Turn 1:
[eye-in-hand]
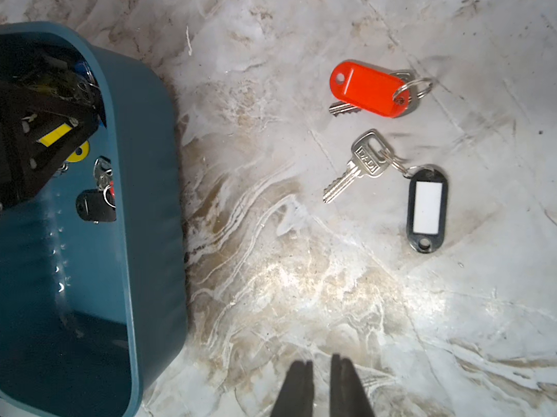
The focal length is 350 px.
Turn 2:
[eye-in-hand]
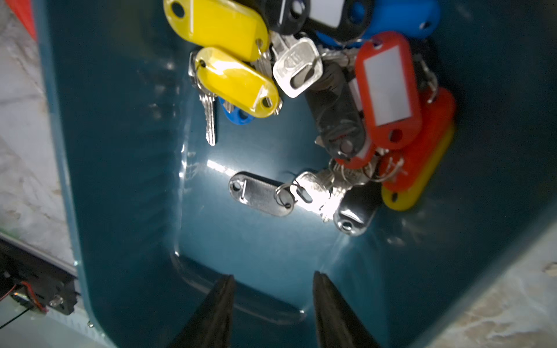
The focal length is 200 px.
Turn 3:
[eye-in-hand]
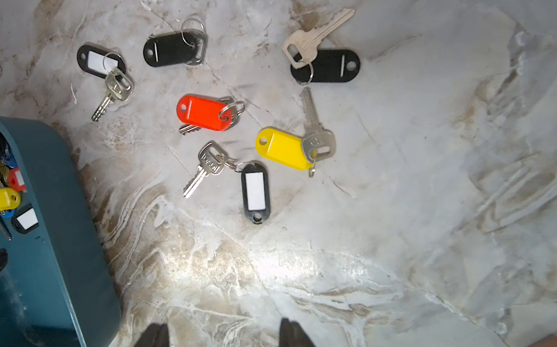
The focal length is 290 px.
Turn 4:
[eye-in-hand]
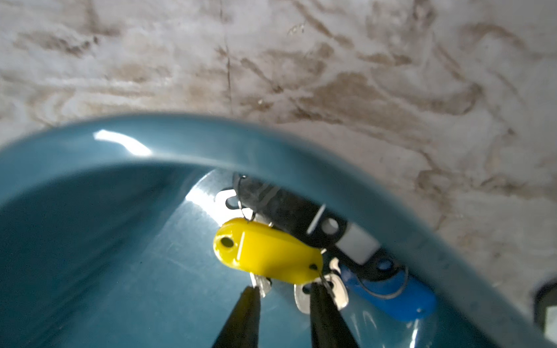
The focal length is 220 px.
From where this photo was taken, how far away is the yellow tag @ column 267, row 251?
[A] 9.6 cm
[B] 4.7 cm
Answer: [A] 9.6 cm
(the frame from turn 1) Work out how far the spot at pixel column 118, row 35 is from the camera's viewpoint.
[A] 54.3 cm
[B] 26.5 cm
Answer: [B] 26.5 cm
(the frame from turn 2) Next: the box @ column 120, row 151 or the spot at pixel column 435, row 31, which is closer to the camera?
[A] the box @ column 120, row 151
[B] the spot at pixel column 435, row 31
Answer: [B] the spot at pixel column 435, row 31
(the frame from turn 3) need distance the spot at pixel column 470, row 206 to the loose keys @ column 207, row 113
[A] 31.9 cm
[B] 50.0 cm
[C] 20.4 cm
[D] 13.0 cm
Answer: [C] 20.4 cm
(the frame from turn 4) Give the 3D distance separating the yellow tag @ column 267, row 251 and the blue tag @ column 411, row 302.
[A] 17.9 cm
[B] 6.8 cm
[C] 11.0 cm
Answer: [B] 6.8 cm
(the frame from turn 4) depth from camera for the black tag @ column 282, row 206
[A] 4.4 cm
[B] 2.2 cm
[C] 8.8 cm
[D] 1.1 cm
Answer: [C] 8.8 cm
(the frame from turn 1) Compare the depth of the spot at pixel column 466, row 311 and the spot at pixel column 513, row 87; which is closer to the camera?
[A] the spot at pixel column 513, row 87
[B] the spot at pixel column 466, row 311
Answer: [A] the spot at pixel column 513, row 87
